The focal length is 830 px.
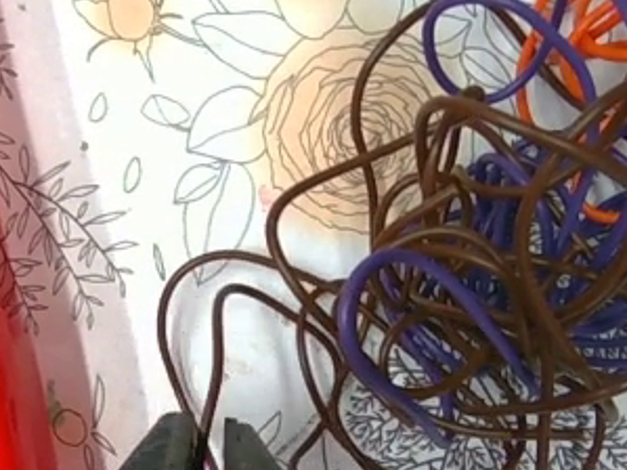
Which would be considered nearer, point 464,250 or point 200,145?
point 464,250

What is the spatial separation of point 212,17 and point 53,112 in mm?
39

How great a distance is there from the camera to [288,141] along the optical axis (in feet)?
0.555

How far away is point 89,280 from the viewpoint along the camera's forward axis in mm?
173

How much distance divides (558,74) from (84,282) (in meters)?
0.102

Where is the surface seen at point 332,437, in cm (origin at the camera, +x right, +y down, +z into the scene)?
(0.4, 4.2, 17.0)

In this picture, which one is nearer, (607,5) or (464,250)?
(464,250)

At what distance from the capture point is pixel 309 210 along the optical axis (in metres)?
0.169

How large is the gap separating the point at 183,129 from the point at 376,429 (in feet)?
0.241

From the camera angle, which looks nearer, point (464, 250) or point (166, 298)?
point (464, 250)

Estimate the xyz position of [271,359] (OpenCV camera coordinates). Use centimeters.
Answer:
(-0.9, 2.6, 17.1)

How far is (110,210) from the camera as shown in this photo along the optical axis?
17.2cm

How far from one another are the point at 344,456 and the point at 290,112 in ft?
0.234

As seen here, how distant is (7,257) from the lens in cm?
17.4

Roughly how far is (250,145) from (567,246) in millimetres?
64

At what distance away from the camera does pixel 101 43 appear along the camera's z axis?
17.1 cm

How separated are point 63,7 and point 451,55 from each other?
0.079 meters

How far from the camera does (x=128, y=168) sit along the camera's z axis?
17.2 cm

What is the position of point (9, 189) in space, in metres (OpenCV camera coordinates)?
(-0.066, -0.010, 0.174)

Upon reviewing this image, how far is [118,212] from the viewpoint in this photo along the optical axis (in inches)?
6.78

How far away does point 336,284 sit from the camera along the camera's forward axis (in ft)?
0.548
